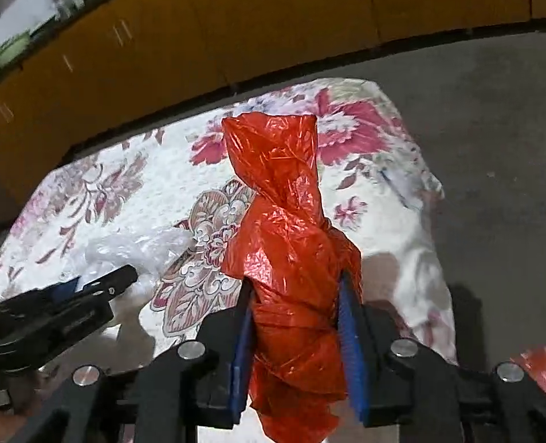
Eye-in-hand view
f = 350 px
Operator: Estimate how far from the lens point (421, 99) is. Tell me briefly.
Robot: The distance from the camera to point (421, 99) is 1.16 m.
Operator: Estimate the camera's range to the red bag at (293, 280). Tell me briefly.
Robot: The red bag at (293, 280) appears at a camera distance of 0.11 m.
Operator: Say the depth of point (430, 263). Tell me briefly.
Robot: Looking through the camera, point (430, 263) is about 0.21 m away.
